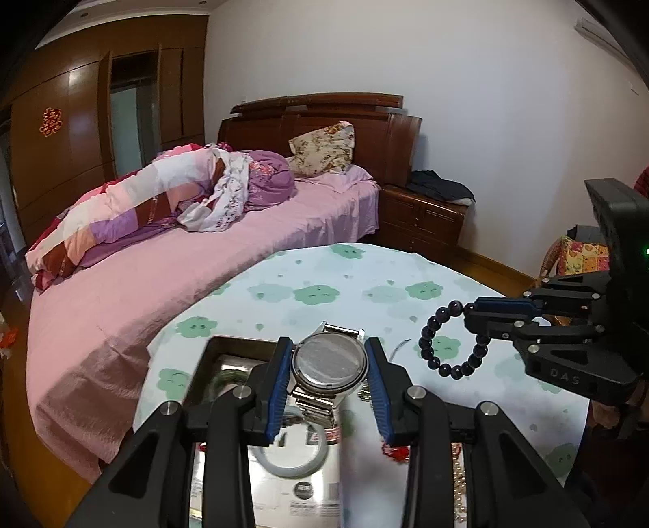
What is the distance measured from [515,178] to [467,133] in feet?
1.416

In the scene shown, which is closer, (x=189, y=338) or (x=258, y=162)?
(x=189, y=338)

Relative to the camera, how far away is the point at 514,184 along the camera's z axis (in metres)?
1.224

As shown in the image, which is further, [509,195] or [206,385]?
[509,195]

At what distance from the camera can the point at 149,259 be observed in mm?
745

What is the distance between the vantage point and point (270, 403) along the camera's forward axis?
0.071 metres

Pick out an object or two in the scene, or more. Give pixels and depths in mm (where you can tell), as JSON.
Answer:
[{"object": "pearl strand", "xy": [458, 484]}, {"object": "wooden nightstand", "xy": [422, 219], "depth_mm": 1364}, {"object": "silver wristwatch", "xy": [328, 362], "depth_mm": 102}]

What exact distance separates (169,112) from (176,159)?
2.312 m

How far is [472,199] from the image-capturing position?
1315 mm

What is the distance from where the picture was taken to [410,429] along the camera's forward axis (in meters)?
0.061

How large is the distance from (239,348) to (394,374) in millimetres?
230

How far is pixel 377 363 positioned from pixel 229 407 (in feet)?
0.192

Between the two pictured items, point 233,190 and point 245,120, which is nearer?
point 233,190

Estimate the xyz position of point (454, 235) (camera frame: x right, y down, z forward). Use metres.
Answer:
(0.732, -0.171, 1.270)

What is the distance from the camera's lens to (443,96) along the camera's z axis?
4.086 feet

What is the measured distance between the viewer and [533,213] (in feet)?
3.967

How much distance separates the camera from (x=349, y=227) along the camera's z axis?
1.282 meters

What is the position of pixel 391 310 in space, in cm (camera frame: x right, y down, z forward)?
(10.2, 7.0, 36.7)
